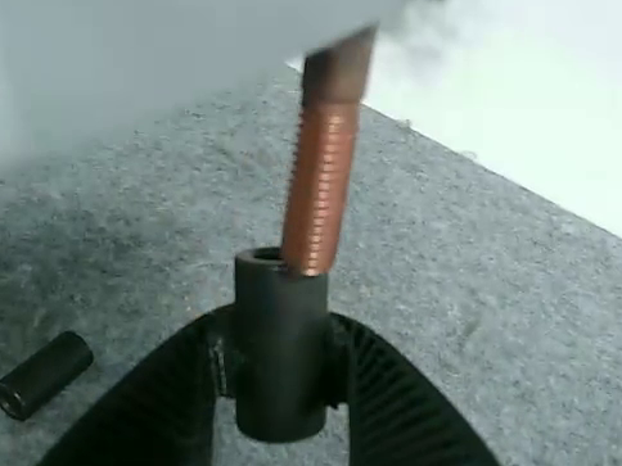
Q: Find the distance between the surface at (470, 288) and the camera. (in inches) Roughly is fine. Format: JSON
A: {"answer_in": 13}
Q: What distance separates the black sleeve seen at (276, 302) from the camera (inches)? Roughly is fine. Format: JSON
A: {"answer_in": 4}
Q: Give the 3D distance separating the surface at (546, 112) and the black sleeve seen at (276, 302). (in inches) Roughly is fine. Format: JSON
A: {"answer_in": 15}
Q: What distance separates the surface at (585, 73) from the camera (inches)? Roughly is fine. Format: JSON
A: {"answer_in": 16}
Q: Checking: how far is the surface at (144, 401) from the surface at (17, 276) (inches)? Roughly is fine. Format: JSON
A: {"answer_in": 8}
Q: Which is the closer of the two, the surface at (546, 112) or the surface at (144, 401)? Format: JSON
A: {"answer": "surface at (144, 401)"}
Q: Could you estimate how far the surface at (17, 276) is from the camera (inches)? Roughly is fine. Format: JSON
A: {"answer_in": 11}
